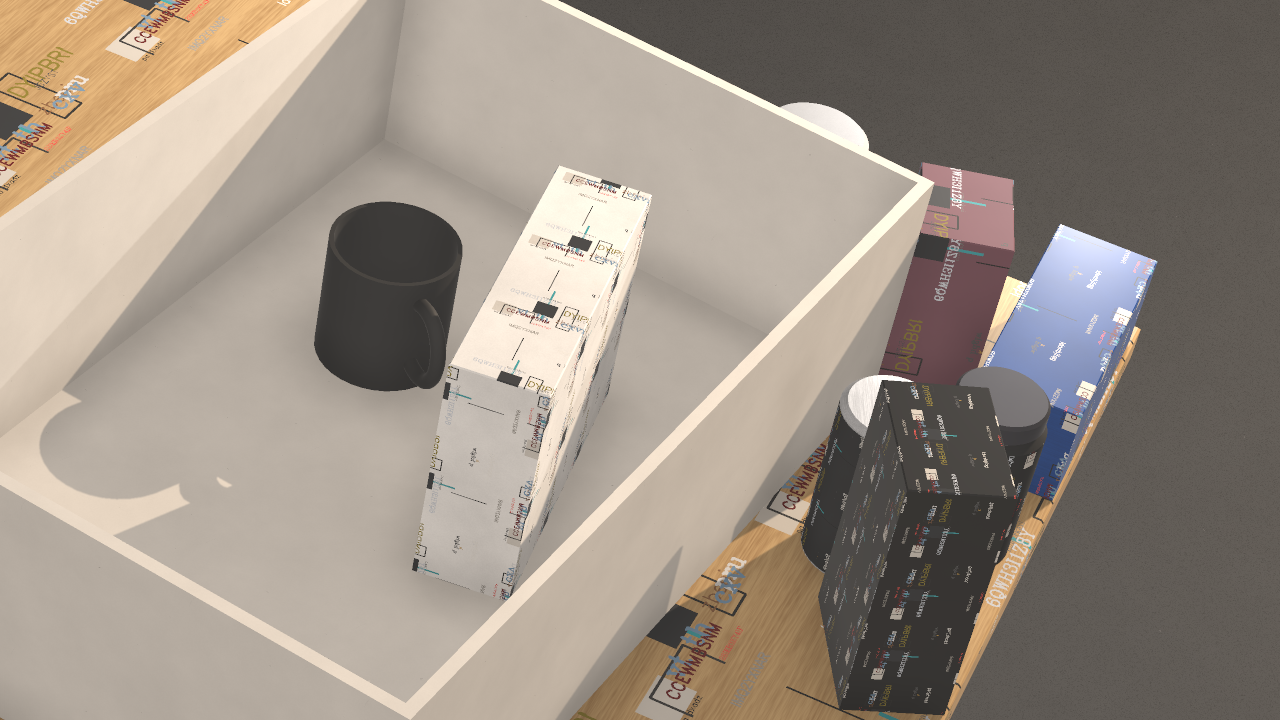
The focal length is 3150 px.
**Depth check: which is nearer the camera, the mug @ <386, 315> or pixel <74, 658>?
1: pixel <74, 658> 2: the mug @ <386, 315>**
1

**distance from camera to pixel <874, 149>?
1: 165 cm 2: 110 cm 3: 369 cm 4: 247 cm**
3

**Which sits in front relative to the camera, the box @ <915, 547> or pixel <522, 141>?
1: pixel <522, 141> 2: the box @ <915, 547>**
2

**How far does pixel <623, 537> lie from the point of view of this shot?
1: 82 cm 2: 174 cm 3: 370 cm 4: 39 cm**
2

